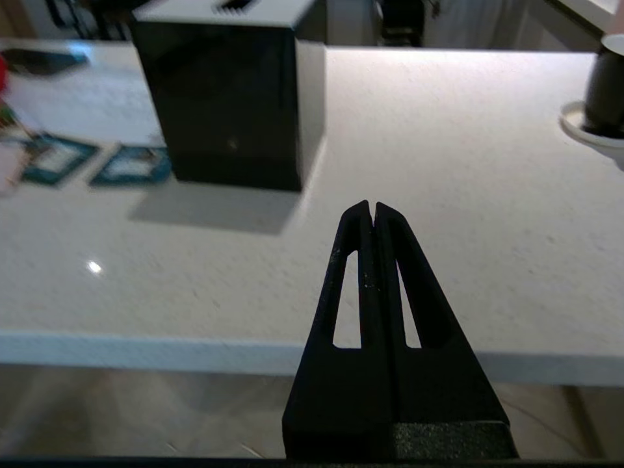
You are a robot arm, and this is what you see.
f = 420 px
[INFO] depth of pixel x=621, y=307: 29 cm.
[INFO] pixel x=187, y=357 / pixel x=4, y=153 distance: 37 cm.
[INFO] depth at pixel x=187, y=357: 31 cm.
[INFO] closest between pixel x=14, y=75 and pixel x=366, y=134: Pixel x=366, y=134.
[INFO] pixel x=4, y=153 depth (from camera): 50 cm.
[INFO] depth reading for pixel x=129, y=74: 66 cm.
[INFO] d(pixel x=14, y=75, pixel x=366, y=134): 57 cm.
